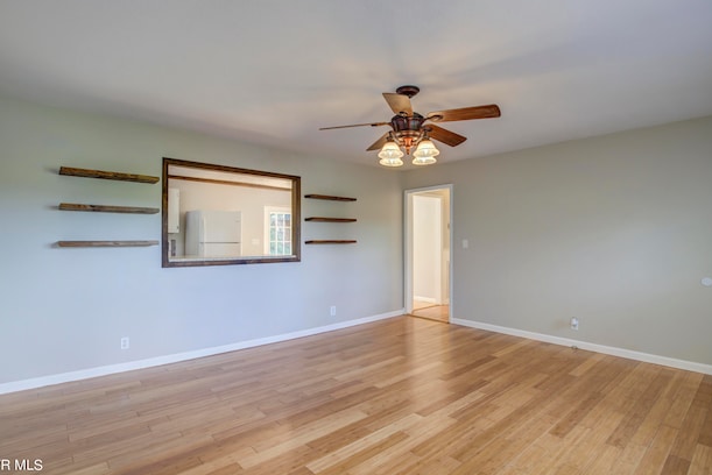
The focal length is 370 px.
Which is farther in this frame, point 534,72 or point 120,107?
point 120,107

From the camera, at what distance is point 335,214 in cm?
543

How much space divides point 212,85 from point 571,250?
424cm

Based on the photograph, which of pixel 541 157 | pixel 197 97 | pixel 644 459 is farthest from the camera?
pixel 541 157

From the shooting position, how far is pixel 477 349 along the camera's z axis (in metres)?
4.34

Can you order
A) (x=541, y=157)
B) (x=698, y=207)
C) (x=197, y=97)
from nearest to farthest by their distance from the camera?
(x=197, y=97), (x=698, y=207), (x=541, y=157)

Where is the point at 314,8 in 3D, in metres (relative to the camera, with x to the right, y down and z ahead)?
(-0.22, -1.17, 1.91)

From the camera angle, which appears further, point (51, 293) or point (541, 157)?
point (541, 157)

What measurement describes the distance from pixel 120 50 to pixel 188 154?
1760 mm

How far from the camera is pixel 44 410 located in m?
2.79

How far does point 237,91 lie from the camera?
295 centimetres

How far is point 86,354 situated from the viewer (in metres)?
3.43

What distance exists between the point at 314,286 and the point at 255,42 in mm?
3439

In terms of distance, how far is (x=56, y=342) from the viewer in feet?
10.8

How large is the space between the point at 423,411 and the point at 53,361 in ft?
10.6

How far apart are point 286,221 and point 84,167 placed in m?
4.46

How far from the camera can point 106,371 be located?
3.51m

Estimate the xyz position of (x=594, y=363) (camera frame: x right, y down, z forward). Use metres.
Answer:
(2.48, 1.31, 3.87)

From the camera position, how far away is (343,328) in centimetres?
538

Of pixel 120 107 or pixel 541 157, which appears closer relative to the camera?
pixel 120 107

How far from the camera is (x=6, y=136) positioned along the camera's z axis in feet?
10.2

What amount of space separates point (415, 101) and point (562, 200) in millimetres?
2552

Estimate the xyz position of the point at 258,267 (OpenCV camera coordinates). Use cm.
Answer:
(-121, 37, 459)
